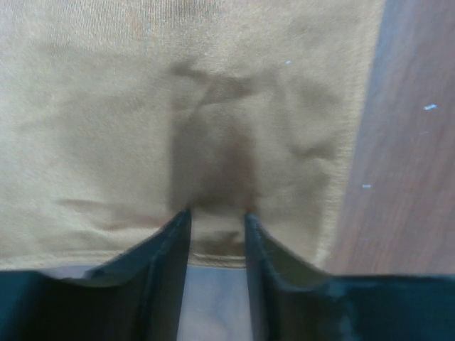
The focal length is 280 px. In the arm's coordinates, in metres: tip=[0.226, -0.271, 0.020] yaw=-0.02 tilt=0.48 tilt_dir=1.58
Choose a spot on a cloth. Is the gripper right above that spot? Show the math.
Cloth: pixel (147, 109)
Spot straight below the gripper: (217, 215)
Gap right in the image ≈ -0.032 m
Gap up in the image ≈ 0.056 m
Image right, in the arm's axes = (cos(yaw), sin(yaw)) = (cos(-0.02), sin(-0.02)) = (1.000, -0.020)
Image up, in the arm's axes = (-sin(yaw), cos(yaw)) = (0.020, 1.000)
Move = gap right × image right + gap up × image up = -0.032 × (1.000, -0.020) + 0.056 × (0.020, 1.000) = (-0.031, 0.057) m
Target = tip + move = (0.226, -0.271) + (-0.031, 0.057) = (0.195, -0.214) m
Distance to move = √((-0.031)² + 0.057²) = 0.065 m
Lined up (within 0.02 m)? 0.065 ≥ 0.02, so no
